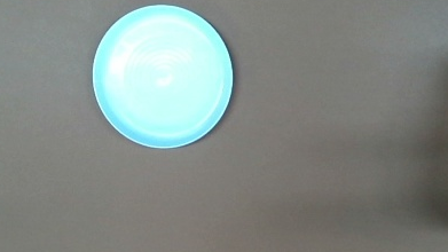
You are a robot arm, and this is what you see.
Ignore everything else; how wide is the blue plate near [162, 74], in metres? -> 0.19
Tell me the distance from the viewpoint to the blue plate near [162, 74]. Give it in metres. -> 0.59
